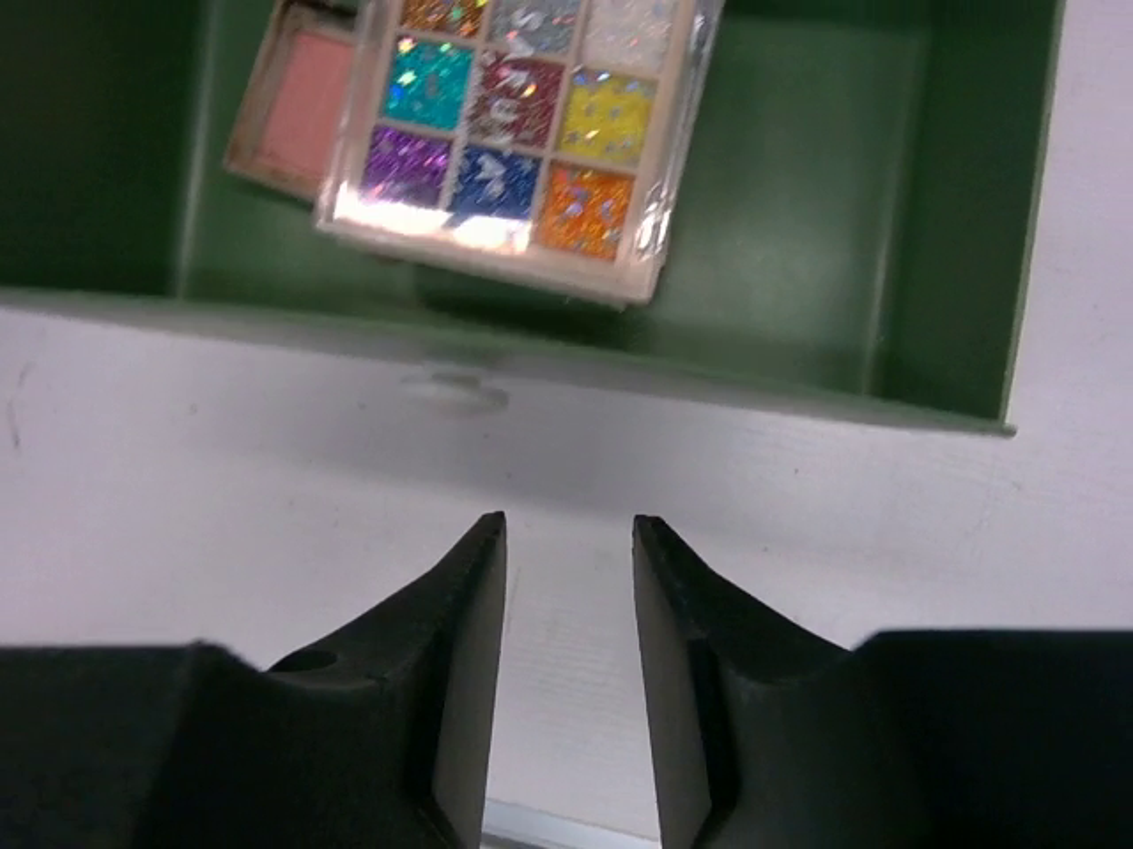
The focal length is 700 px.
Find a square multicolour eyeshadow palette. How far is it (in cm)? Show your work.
Position in the image: (517, 131)
Opposite edges: (353, 83), (683, 156)
Apparent size = sqrt((683 - 353)^2 + (156 - 83)^2) = 338 px
Actual size ≈ 7.1 cm
Distance from the camera = focal length * actual size / apparent size = 700 * 7.1 / 338 = 14.7 cm
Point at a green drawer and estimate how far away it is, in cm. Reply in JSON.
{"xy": [847, 266], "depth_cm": 16.2}
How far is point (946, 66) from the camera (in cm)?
14.8
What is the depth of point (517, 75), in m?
0.140
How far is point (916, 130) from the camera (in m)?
0.158
